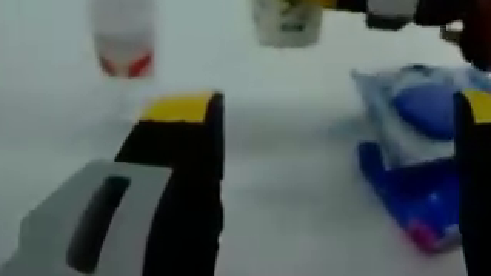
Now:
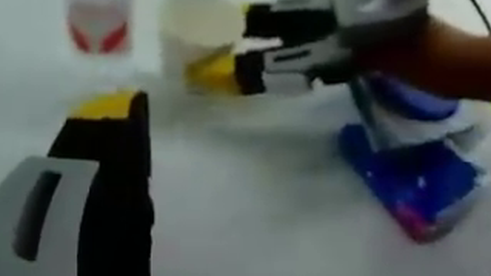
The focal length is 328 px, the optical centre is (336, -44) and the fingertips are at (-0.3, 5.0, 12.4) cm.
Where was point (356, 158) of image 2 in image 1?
[371, 175]
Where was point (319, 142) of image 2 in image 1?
[338, 159]
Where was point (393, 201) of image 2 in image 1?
[405, 216]
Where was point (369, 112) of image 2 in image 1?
[383, 131]
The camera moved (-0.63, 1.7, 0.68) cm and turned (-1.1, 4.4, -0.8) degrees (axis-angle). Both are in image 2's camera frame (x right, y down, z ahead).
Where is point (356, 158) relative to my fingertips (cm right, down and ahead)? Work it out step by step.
Match in image 1: (371, 175)
Lens distortion: too large to triangulate
Depth by eye ≈ 24.5 cm
Right of the camera ≈ 1.7 cm
Down from the camera ≈ 17.4 cm
Offset = (right, down, depth) − fingertips = (1.7, 17.4, 24.5) − (-0.3, 5.0, 12.4) = (2.0, 12.4, 12.1) cm
Would the fingertips close on that exact spot? no
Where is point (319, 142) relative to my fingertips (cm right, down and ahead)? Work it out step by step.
Match in image 1: (338, 159)
Lens distortion: too large to triangulate
Depth by eye ≈ 25.9 cm
Right of the camera ≈ -1.5 cm
Down from the camera ≈ 16.6 cm
Offset = (right, down, depth) − fingertips = (-1.5, 16.6, 25.9) − (-0.3, 5.0, 12.4) = (-1.2, 11.6, 13.5) cm
Would the fingertips close on that exact spot? no
